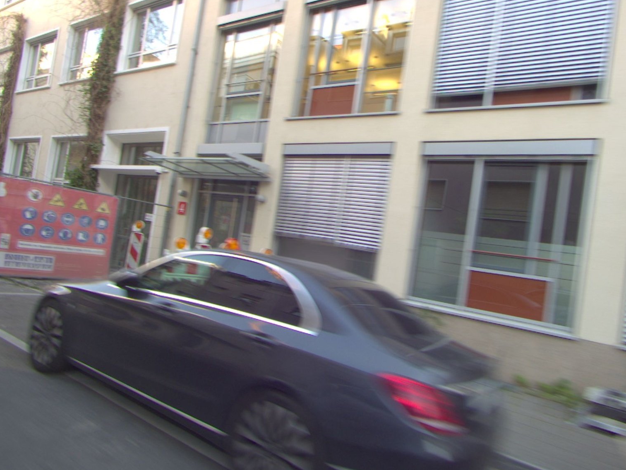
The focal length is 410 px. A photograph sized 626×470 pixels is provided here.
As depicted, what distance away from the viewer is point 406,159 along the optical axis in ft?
23.1

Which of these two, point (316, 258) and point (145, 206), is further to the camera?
point (145, 206)

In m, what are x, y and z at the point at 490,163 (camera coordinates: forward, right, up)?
(6.37, 2.85, 1.10)

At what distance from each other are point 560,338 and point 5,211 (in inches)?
384

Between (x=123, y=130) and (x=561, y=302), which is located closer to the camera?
(x=561, y=302)

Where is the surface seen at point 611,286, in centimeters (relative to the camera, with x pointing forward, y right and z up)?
(511, 396, -66)

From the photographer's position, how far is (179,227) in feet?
34.3

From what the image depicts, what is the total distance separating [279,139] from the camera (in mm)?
8832

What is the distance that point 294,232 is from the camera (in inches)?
331

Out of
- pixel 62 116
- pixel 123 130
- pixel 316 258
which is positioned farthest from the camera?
pixel 62 116

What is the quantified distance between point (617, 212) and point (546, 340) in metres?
1.92

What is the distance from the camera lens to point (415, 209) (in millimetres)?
6952

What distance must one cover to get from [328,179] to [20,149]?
14946mm

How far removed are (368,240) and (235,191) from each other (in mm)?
5528

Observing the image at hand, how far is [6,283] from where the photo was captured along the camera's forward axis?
30.6 feet

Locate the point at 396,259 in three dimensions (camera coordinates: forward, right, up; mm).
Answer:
(6964, 1452, -401)

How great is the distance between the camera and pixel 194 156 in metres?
10.4

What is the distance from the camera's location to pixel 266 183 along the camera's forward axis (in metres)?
8.70

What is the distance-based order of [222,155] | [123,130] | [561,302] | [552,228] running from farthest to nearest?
1. [123,130]
2. [552,228]
3. [222,155]
4. [561,302]

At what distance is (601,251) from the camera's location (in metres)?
5.21

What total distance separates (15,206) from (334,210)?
6083mm

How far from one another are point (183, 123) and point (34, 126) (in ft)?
29.1

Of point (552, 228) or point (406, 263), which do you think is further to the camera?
point (552, 228)
